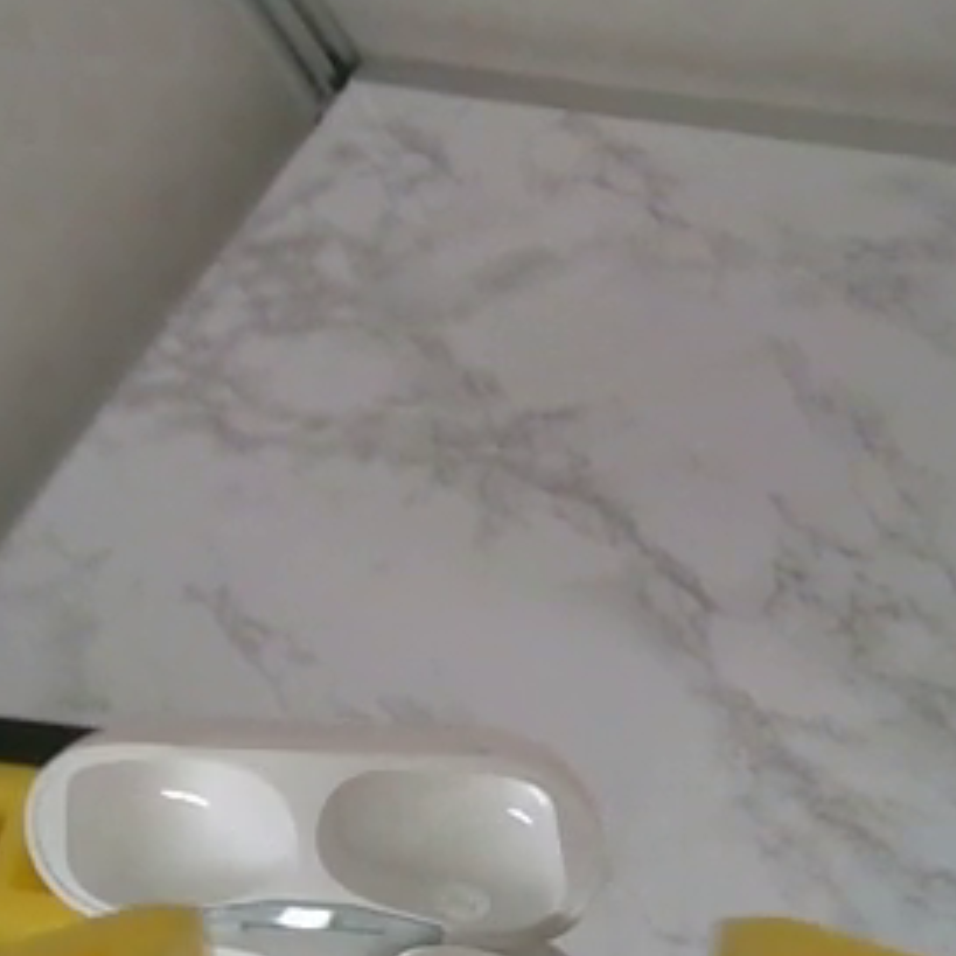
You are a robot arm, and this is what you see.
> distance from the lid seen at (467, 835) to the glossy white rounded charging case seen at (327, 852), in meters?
0.015
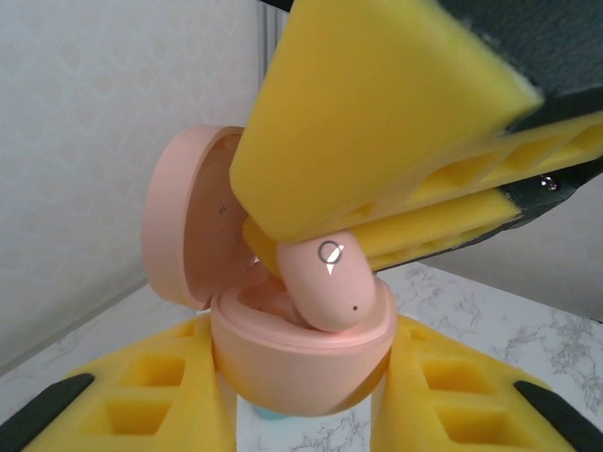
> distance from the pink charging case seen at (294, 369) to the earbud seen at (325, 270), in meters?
0.019
